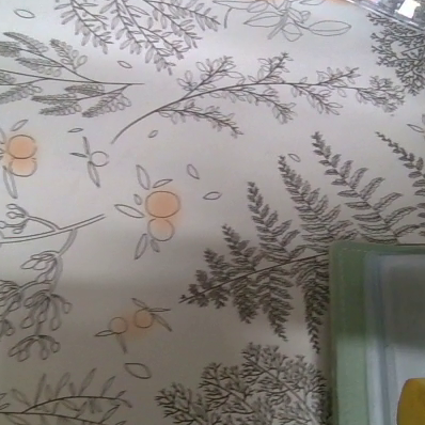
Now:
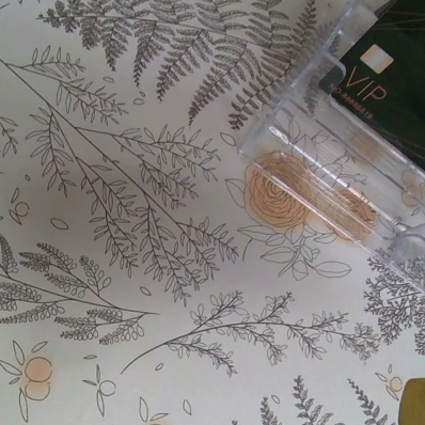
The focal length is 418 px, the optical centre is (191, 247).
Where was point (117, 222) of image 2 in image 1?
[85, 6]
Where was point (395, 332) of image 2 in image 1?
[420, 82]
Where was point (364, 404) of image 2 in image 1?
[403, 156]
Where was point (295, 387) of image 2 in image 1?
[314, 143]
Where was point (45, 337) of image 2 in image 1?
[24, 116]
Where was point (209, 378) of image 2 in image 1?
[212, 141]
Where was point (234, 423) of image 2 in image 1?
[251, 184]
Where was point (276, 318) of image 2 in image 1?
[275, 78]
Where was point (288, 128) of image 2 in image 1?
out of view
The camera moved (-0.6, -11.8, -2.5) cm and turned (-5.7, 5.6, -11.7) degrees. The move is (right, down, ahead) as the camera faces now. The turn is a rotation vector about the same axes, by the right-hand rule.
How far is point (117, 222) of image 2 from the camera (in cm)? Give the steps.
In image 1: (85, 6)
Lens distortion: small
Without the rotation = (85, 6) rotated by (5.7, -5.6, 11.7) degrees = (93, -83)
Disparity in y = -83 − 222 = -305 px
Pixels from centre = -83 − 247 = -330 px
Depth = (focal length × move down − pixels from centre × move ahead) ÷ disparity = (418 × (-11.8) − (-330) × (-2.5)) ÷ (-305) = (-4932.4 − 825) ÷ (-305) = -5757.4 ÷ (-305) = 18.9 cm
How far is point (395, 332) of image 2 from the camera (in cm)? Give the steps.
In image 1: (420, 82)
Lens distortion: small
Without the rotation = (420, 82) rotated by (5.7, -5.6, 11.7) degrees = (409, 88)
Disparity in y = 88 − 332 = -244 px
Pixels from centre = 88 − 247 = -159 px
Depth = (focal length × move down − pixels from centre × move ahead) ÷ disparity = (418 × (-11.8) − (-159) × (-2.5)) ÷ (-244) = (-4932.4 − 397.5) ÷ (-244) = -5329.9 ÷ (-244) = 21.8 cm
